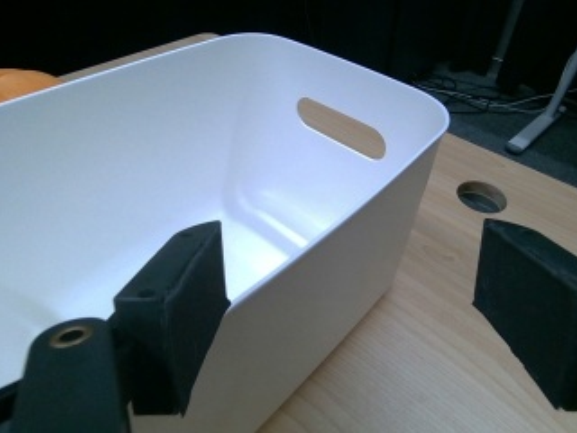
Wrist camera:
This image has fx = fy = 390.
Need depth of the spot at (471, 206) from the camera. roughly 38.4 centimetres
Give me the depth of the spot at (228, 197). roughly 36.0 centimetres
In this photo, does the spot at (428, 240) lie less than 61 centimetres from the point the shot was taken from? yes
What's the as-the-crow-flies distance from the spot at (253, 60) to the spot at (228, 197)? roughly 12.1 centimetres
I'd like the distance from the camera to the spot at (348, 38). roughly 152.8 centimetres
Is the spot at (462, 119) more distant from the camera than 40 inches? yes
